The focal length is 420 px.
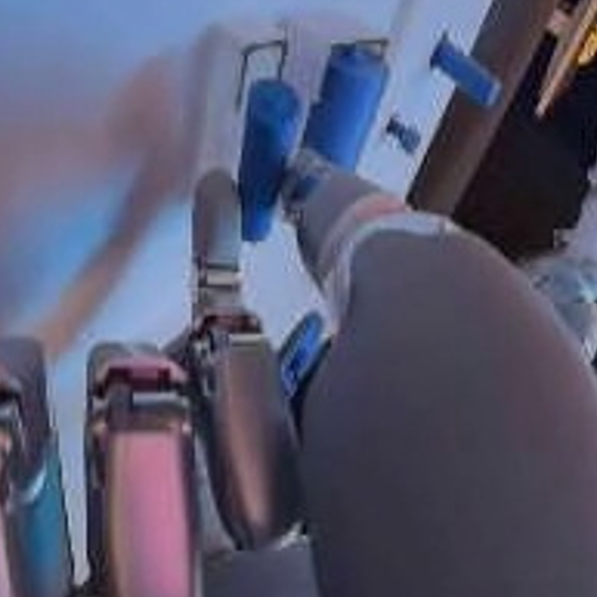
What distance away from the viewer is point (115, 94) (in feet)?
0.33

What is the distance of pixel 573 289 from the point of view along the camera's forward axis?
0.35 meters

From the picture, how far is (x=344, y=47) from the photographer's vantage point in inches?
5.30

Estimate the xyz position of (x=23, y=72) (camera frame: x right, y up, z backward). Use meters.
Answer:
(-0.061, 0.041, -0.075)

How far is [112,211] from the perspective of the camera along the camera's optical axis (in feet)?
0.40

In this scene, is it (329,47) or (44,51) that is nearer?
(44,51)

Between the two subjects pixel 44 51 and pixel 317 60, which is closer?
pixel 44 51

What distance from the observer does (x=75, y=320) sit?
0.13 metres

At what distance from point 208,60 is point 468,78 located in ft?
0.56

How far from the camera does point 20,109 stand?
7.9 centimetres

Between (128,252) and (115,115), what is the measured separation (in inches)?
1.76

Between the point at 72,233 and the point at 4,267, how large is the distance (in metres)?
0.02

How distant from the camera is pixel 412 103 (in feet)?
0.83

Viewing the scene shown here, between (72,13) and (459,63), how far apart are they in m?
0.21

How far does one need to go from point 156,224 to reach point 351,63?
82 mm

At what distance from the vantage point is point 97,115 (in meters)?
0.10

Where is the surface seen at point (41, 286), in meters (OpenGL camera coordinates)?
(-0.079, 0.003, -0.112)

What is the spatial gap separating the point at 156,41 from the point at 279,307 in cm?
19.9

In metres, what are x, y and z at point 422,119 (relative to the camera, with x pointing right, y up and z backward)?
(0.091, 0.105, -0.285)

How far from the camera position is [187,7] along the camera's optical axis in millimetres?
100
